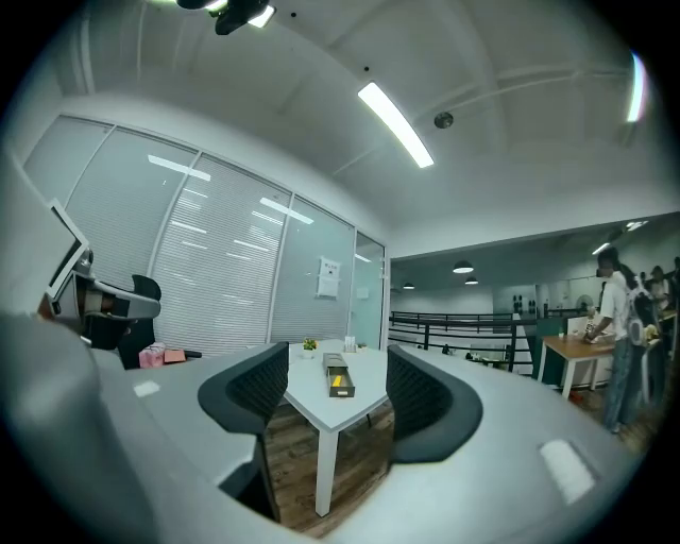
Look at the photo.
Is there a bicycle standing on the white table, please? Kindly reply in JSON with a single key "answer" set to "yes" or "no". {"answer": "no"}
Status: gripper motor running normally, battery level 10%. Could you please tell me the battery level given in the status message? The battery level is 10%.
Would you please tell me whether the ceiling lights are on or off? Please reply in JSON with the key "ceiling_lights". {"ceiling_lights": "on"}
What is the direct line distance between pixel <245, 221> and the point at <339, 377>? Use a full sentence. From pixel <245, 221> to the point at <339, 377> it is 1.49 m.
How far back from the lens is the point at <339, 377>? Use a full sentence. The picture puts the point at <339, 377> at a depth of 0.75 m.
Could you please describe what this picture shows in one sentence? A wide-angle view of an office space with a white table, dark chairs, glass partitions with blinds, and people standing near a wooden table on the right.
